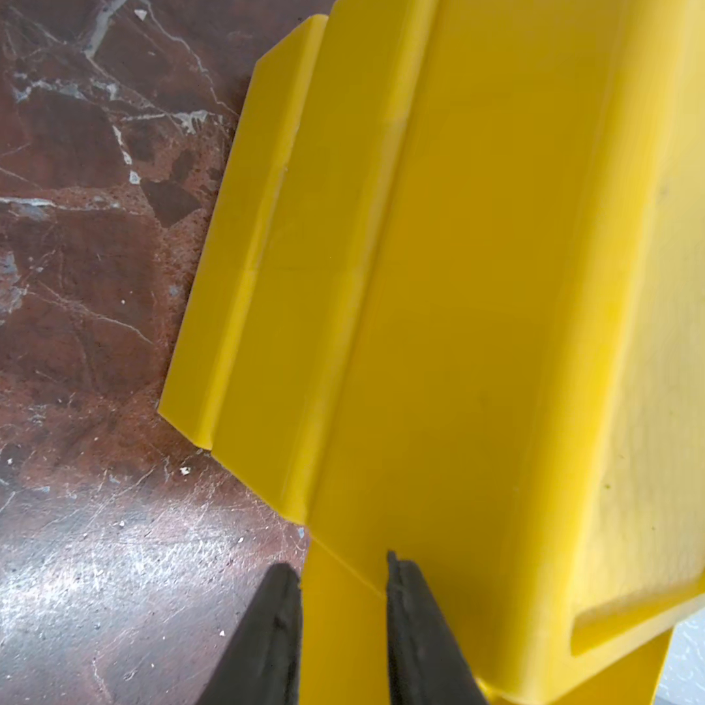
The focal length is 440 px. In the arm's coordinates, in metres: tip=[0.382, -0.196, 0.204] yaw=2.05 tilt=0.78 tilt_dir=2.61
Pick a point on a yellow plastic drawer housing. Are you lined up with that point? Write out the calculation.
Yellow plastic drawer housing: at (469, 347)
Spot straight below the gripper: (118, 410)
Gap right in the image ≈ 0.029 m
Gap up in the image ≈ 0.047 m
Image right, in the arm's axes = (cos(yaw), sin(yaw)) = (cos(2.05), sin(2.05)) = (-0.461, 0.887)
Image up, in the arm's axes = (-sin(yaw), cos(yaw)) = (-0.887, -0.461)
Move = gap right × image right + gap up × image up = 0.029 × (-0.461, 0.887) + 0.047 × (-0.887, -0.461) = (-0.055, 0.004) m
New position = tip + move = (0.382, -0.196) + (-0.055, 0.004) = (0.327, -0.192) m
Length of the move = √((-0.055)² + 0.004²) = 0.055 m
Lined up (within 0.02 m)? 0.055 ≥ 0.02, so no
